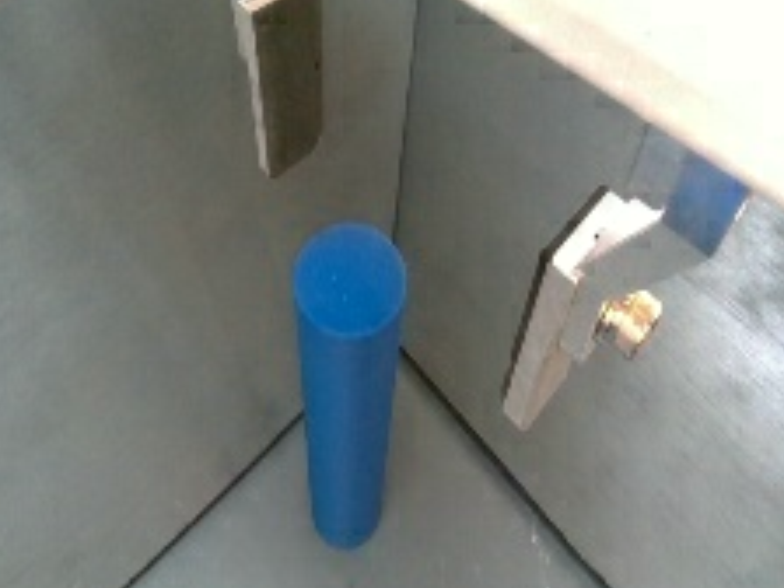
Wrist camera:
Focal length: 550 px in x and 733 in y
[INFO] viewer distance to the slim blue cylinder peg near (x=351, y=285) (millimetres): 193
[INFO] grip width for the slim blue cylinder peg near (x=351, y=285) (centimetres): 3.5
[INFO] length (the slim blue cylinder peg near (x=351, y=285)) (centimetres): 14.8
